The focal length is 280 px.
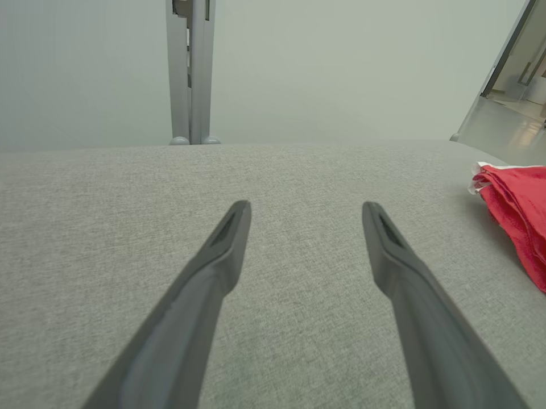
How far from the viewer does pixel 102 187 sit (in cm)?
22.7

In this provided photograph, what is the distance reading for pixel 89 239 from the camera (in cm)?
18.1

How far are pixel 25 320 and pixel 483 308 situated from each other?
0.266m

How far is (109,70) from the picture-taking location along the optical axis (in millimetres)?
479

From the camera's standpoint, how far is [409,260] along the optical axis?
0.078 meters

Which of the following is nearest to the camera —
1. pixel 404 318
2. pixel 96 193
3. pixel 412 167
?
pixel 404 318

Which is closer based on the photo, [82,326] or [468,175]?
[82,326]

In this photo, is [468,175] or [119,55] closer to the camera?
[468,175]

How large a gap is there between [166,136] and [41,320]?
0.504 m

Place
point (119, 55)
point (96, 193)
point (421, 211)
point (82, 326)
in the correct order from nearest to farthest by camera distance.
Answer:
1. point (82, 326)
2. point (96, 193)
3. point (421, 211)
4. point (119, 55)

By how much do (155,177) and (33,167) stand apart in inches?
4.01

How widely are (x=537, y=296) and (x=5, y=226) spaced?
0.379 meters

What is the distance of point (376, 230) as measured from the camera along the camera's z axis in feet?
0.299

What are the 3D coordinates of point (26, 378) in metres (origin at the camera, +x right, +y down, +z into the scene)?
(-0.102, 0.072, 0.118)

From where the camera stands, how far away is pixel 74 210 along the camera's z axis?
200 millimetres

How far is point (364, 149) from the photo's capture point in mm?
390

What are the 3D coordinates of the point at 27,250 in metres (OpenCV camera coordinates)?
(-0.142, 0.027, 0.167)

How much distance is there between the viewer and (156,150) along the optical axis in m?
0.301

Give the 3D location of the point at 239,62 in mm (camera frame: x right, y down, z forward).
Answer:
(-68, -288, 554)

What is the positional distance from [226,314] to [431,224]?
20.2cm

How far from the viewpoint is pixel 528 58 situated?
3.399 metres

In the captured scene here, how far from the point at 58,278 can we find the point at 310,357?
14.0 centimetres

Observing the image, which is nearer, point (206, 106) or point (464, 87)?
point (206, 106)
